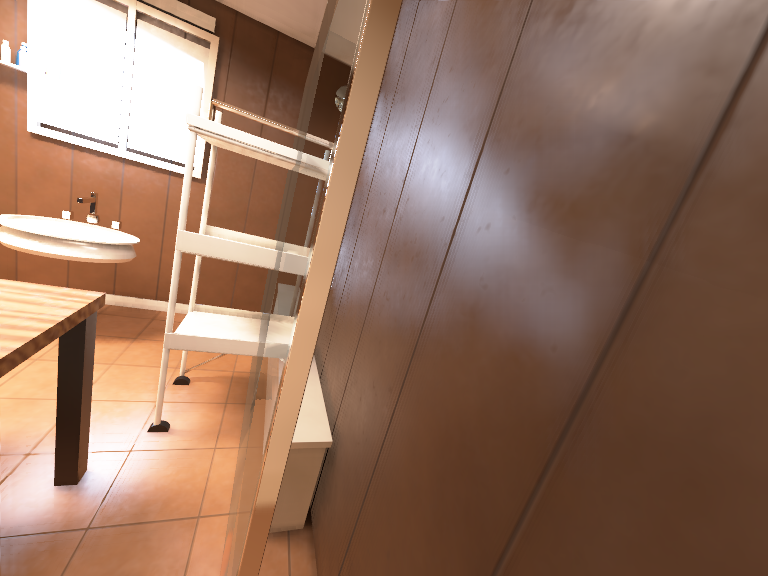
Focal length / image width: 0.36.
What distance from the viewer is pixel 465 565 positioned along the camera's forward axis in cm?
49.6

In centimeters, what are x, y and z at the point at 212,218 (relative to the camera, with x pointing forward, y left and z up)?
(258.8, 149.2, 60.5)

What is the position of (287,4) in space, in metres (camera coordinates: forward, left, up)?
(1.968, 0.638, 1.876)

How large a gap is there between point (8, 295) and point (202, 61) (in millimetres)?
2164

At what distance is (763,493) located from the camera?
0.238m

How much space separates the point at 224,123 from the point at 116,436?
2.268 metres

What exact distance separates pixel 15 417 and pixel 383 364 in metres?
1.809

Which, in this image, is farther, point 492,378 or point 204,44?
point 204,44

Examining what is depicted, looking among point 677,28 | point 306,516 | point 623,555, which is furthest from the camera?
point 306,516

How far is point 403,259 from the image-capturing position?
0.925 m

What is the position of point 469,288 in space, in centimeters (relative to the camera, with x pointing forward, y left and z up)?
(61.2, -17.6, -0.1)

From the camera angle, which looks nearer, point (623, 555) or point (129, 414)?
point (623, 555)

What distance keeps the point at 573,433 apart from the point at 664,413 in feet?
0.344

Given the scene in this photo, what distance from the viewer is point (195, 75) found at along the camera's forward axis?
87.90 inches

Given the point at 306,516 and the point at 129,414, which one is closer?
the point at 306,516

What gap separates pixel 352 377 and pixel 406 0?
1.726 metres

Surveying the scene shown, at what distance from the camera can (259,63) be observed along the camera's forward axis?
92.97 inches

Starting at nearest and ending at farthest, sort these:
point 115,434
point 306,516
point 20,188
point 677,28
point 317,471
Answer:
point 677,28
point 317,471
point 306,516
point 115,434
point 20,188

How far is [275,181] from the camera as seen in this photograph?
2656 millimetres

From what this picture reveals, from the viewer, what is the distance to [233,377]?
208.4 cm

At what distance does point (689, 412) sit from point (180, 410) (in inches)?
82.41

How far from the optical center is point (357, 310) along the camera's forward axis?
1248 millimetres

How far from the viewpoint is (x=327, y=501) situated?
46.13 inches
